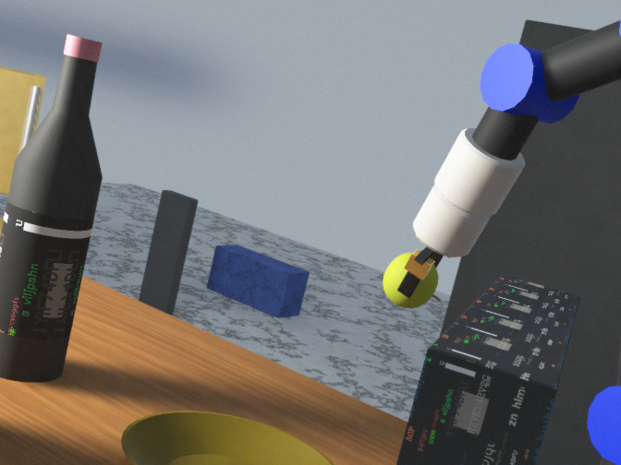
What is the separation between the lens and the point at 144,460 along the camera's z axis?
0.666m

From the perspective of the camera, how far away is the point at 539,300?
0.573 meters

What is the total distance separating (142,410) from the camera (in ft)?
2.605

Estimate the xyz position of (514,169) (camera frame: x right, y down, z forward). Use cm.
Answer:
(19.3, -6.0, 87.3)

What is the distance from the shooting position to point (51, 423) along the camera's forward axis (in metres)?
0.720

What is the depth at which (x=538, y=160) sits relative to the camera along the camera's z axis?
9.202ft

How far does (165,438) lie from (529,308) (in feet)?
1.059

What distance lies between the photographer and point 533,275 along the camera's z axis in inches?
110.71

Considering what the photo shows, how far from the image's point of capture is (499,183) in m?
0.877

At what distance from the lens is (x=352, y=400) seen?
957mm

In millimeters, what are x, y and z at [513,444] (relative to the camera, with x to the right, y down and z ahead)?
(84, 88, 380)

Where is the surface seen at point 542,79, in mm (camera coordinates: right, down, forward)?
(208, -137, 822)

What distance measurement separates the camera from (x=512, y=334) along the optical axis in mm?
454
